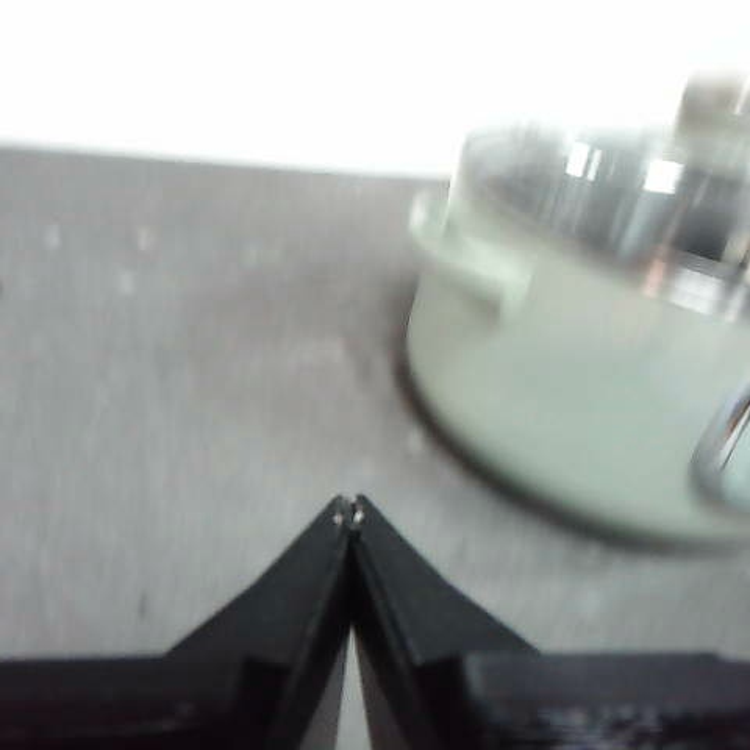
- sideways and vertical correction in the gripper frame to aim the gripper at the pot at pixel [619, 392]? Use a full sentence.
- The alignment correction needed for the pot at pixel [619, 392] in the gripper's own frame is 11.6 cm to the right and 4.2 cm down.
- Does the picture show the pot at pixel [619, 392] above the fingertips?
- Yes.
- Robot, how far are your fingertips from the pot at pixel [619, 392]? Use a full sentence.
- The pot at pixel [619, 392] sits 20.8 cm from the gripper's fingertips.
